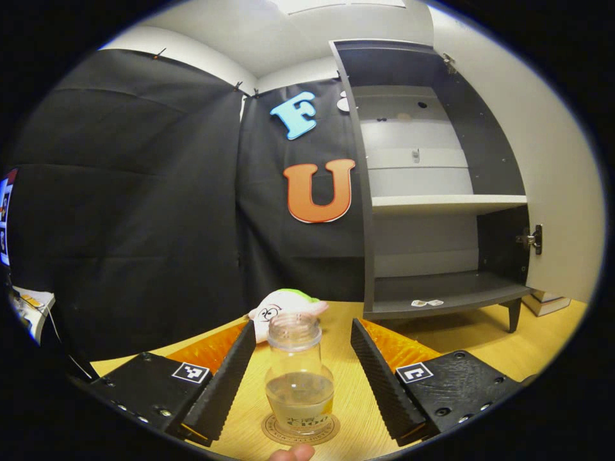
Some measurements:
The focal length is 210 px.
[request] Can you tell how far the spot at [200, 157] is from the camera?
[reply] approximately 76.9 cm
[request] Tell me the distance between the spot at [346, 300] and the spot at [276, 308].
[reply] approximately 39.9 cm
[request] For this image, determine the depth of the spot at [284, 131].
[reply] approximately 92.9 cm
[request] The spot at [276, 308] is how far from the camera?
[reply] approximately 44.7 cm
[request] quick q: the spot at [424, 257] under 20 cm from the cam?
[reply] no
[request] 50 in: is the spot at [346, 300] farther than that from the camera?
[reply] no
